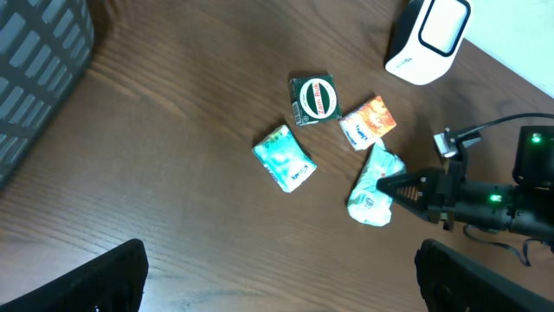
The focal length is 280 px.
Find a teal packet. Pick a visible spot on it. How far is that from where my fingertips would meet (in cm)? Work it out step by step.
Where the fingertips would meet: at (276, 256), depth: about 9.5 cm
Teal packet: at (281, 156), depth: about 36.0 cm
Forward = object depth - fingertip depth = 36.0 - 9.5 = 26.5 cm
Right of the fingertips: about 0.4 cm
Down from the fingertips: about -3.4 cm
Total distance = sqrt(forward^2 + right^2 + down^2) = sqrt(26.5^2 + 0.4^2 + (-3.4)^2) = 26.7 cm
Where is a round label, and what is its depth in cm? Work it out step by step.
Position in the image: (318, 94)
Edges: (304, 84), (331, 112)
Apparent size = sqrt((331 - 304)^2 + (112 - 84)^2) = 39 px
Real size: about 5.5 cm
Distance = focal length * real size / apparent size = 280 * 5.5 / 39 = 39.5 cm
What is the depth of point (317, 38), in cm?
43.1
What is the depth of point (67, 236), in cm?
30.6
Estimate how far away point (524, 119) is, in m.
0.578
